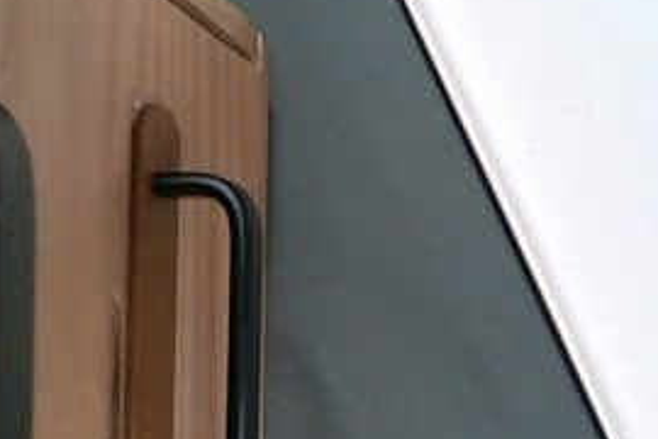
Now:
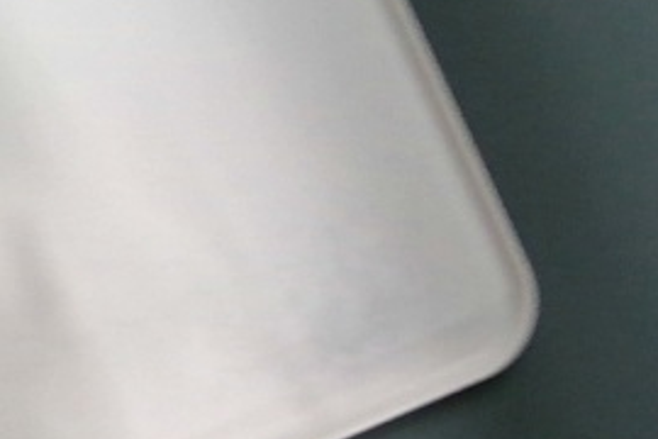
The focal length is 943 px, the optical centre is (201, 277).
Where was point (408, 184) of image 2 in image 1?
out of view
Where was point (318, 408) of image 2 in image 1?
out of view
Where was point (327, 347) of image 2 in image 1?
out of view
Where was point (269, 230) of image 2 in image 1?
out of view
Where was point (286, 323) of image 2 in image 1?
out of view
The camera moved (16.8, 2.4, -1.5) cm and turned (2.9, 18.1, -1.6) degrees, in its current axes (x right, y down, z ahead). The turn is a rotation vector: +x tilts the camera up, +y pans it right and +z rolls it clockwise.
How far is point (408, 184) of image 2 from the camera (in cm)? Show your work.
Same point in image 1: out of view, so can't triangulate
Depth: about 40.2 cm
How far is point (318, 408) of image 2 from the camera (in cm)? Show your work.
Same point in image 1: out of view, so can't triangulate
Depth: about 39.7 cm
